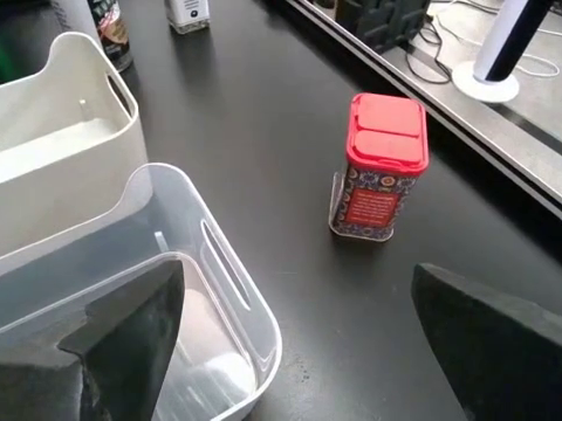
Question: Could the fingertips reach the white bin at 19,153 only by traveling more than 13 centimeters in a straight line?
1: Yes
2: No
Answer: 1

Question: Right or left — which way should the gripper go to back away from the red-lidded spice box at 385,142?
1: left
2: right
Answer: 1

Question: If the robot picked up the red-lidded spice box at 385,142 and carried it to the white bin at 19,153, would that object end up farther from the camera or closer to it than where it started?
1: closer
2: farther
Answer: 2

